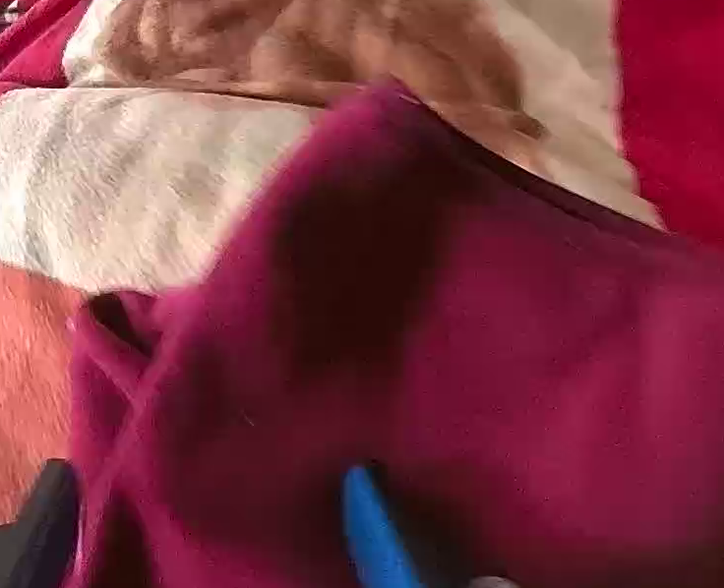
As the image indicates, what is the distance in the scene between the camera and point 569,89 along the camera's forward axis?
0.24 meters

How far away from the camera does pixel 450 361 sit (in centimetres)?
12.5

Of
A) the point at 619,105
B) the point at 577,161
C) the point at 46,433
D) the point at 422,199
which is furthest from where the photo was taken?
the point at 619,105

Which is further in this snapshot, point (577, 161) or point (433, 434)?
point (577, 161)

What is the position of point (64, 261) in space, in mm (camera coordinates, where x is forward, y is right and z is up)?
(179, -95, 11)

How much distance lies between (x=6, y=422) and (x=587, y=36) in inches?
11.14

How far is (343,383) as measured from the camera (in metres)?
0.12

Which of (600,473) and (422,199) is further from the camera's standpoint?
(422,199)

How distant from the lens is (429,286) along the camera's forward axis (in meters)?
0.13

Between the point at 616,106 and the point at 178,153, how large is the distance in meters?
0.18

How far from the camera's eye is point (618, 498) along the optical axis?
0.351 feet

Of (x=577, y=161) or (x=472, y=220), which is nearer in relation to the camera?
(x=472, y=220)

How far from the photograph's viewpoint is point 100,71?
0.781 ft

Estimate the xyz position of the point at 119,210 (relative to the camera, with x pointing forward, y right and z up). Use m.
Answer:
(0.177, -0.075, 0.027)

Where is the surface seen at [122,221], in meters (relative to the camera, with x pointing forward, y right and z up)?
(0.176, -0.073, 0.023)

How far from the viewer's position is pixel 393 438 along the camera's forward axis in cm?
11.9

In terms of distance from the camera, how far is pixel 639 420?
11.2cm

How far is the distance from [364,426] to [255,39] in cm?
17.8

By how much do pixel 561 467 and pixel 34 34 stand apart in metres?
0.31

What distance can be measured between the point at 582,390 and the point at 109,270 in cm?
13.8

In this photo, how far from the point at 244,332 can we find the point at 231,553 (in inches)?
1.76

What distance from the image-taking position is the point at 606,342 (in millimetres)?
121

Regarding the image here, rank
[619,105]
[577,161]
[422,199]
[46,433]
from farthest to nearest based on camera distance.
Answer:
[619,105]
[577,161]
[46,433]
[422,199]
